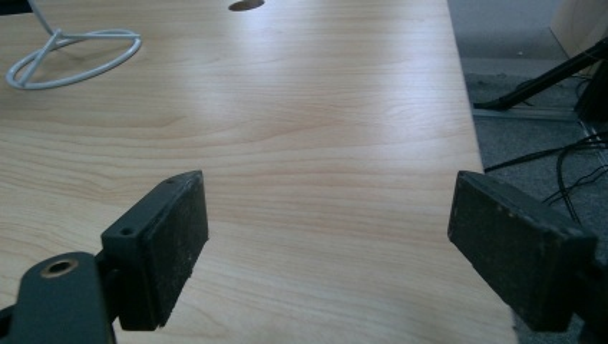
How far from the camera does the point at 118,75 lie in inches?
11.89

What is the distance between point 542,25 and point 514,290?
87.77 inches

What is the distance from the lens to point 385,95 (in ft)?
0.741

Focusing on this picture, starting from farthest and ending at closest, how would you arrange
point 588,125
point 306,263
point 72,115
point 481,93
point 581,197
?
point 481,93, point 588,125, point 581,197, point 72,115, point 306,263

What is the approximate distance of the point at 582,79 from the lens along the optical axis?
4.391 feet

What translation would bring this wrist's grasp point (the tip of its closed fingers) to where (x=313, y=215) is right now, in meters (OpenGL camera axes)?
(-0.004, -0.016, -0.044)

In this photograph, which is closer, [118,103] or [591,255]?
[591,255]

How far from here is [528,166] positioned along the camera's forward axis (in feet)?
3.490

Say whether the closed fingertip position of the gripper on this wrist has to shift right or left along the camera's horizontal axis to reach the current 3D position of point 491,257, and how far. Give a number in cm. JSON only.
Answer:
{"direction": "right", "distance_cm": 4.0}

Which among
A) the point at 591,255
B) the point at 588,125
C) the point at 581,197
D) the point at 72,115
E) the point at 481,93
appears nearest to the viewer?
the point at 591,255

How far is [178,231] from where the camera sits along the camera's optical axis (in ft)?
0.259

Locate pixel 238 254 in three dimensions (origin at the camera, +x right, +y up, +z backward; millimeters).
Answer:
(-30, -39, -146)

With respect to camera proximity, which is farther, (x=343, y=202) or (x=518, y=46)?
(x=518, y=46)

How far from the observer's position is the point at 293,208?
0.530 ft

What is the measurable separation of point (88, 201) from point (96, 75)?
0.185m

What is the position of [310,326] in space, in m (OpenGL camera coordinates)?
(0.003, -0.060, -0.120)

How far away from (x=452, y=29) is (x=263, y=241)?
0.884 feet

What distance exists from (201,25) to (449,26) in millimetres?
279

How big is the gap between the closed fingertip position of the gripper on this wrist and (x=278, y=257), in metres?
0.049

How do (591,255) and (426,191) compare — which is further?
(426,191)

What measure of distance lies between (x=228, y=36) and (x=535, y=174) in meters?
1.117

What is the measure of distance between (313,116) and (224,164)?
0.069 m

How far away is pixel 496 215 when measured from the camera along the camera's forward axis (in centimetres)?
7.7

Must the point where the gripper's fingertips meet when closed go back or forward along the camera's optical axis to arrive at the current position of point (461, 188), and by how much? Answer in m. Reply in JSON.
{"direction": "back", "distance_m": 0.021}

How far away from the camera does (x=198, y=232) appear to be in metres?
0.092

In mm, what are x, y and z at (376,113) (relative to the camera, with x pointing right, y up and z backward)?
(49, 39, -210)

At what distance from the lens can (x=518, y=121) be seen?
1228 millimetres
